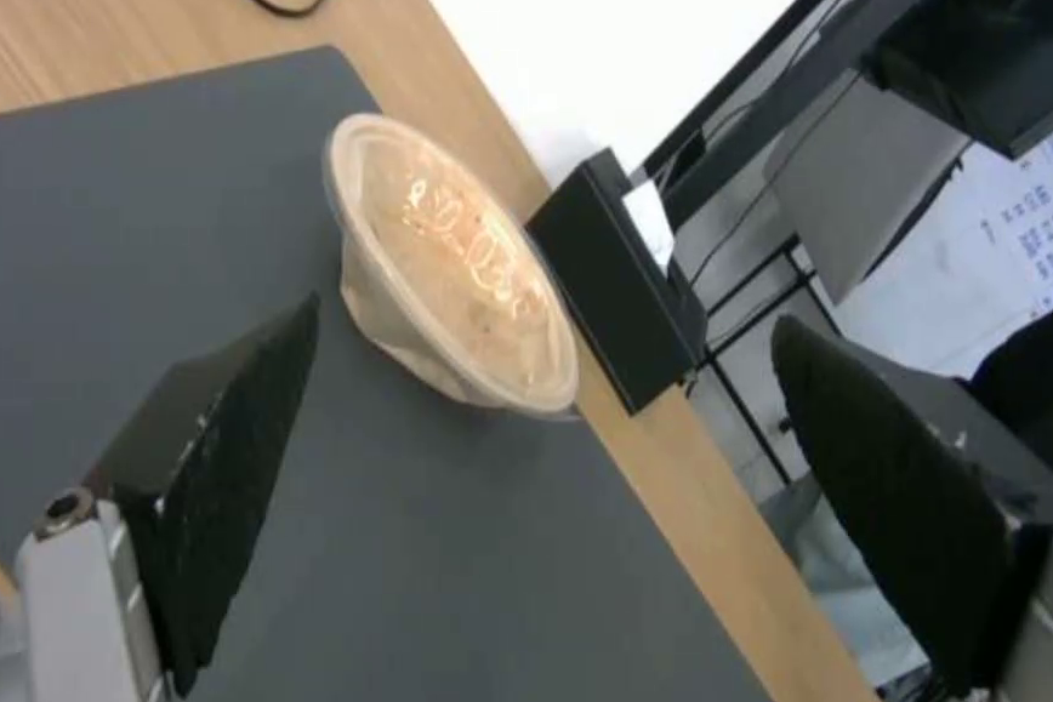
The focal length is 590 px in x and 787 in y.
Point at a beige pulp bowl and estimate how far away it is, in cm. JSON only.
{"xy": [448, 287], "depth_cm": 43.5}
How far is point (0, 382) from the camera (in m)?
0.24
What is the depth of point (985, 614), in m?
0.08
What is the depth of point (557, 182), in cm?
79.1
